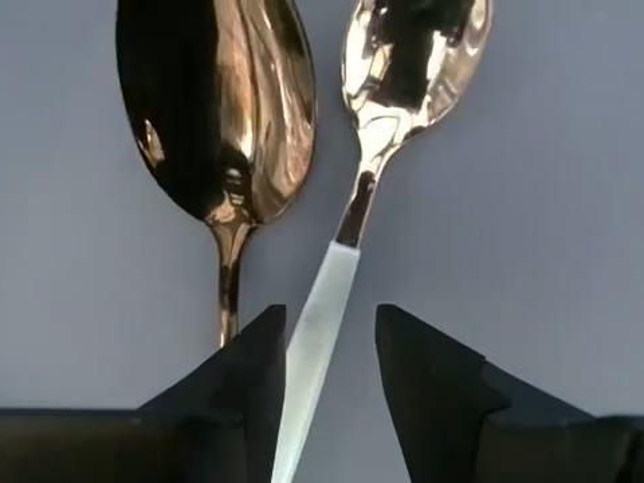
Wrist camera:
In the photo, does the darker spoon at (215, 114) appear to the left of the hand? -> yes
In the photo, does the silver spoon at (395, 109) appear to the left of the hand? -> no
